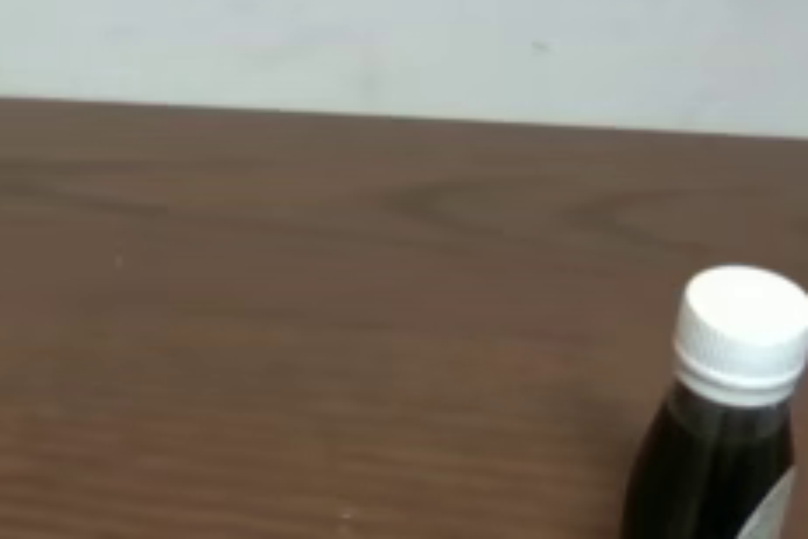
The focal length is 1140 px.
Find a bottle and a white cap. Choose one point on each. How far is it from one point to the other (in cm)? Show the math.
Bottle: pixel (715, 470), depth ≈ 26.8 cm
White cap: pixel (746, 313), depth ≈ 25.6 cm
Gap across the image ≈ 3.8 cm
Depth gap = 26.8 - 25.6 = 1.2 cm
Distance = √(gap across the image² + depth gap²) = √(3.8² + 1.2²) = 4.0 cm
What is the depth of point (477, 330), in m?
0.445
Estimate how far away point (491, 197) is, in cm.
54.2
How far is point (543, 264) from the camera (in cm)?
49.1
